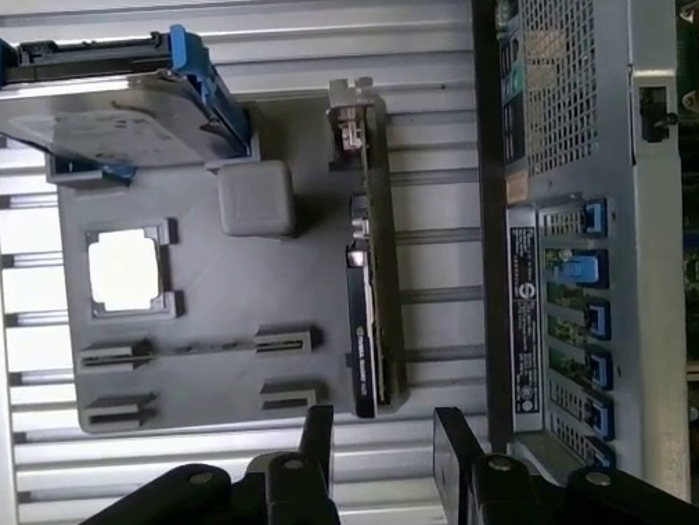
If I'm looking through this camera, how far away is the thin dark card at <368, 312> (centimeters)?
28.4
If I'm looking through this camera, how far away is the surface at <83, 82> (centimeters)?
20.7
If I'm looking through this camera, how far away is the processor chip at <126, 266> (centimeters)?
34.0
If I'm looking through this camera, how far away is the surface at <612, 280> (centimeters)?
21.4
